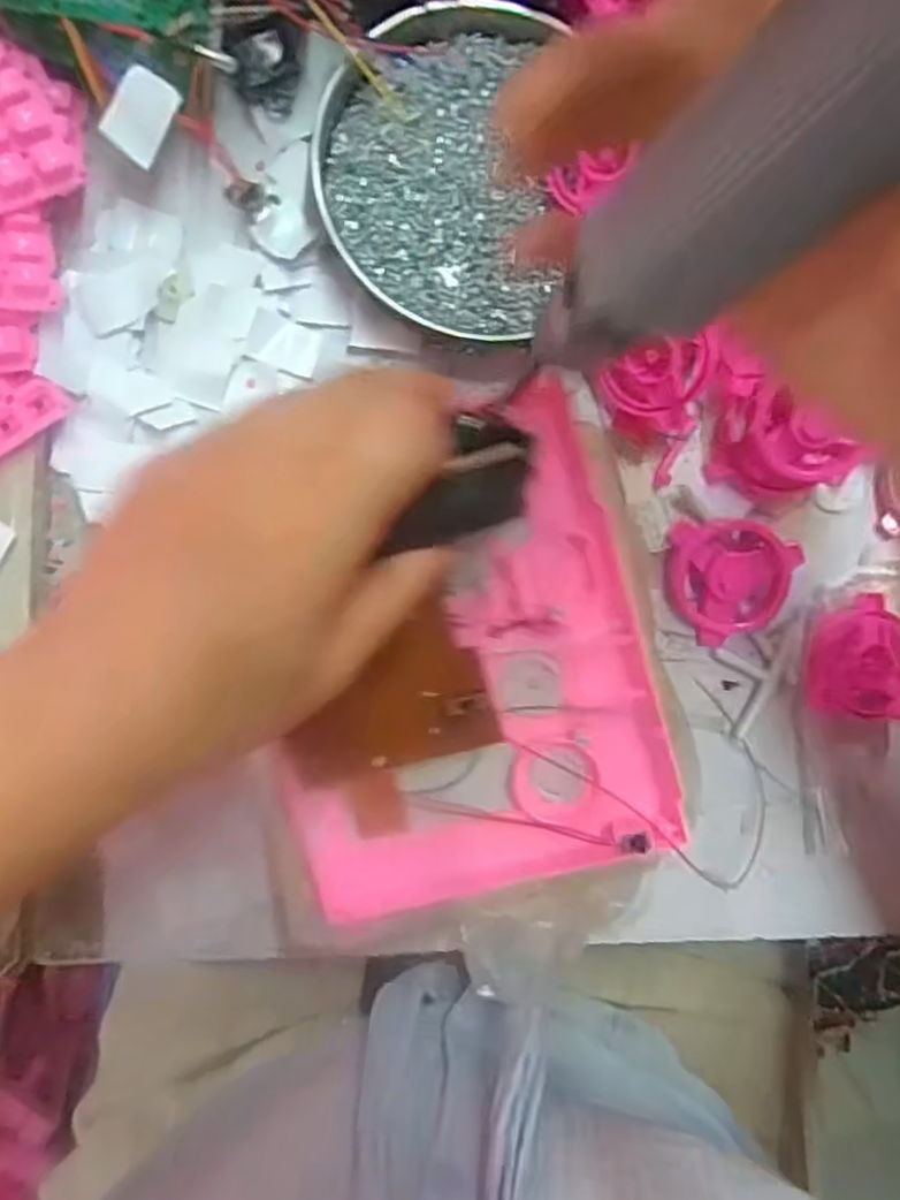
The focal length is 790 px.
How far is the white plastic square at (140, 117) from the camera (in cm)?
29.5
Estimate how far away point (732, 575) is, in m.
0.327
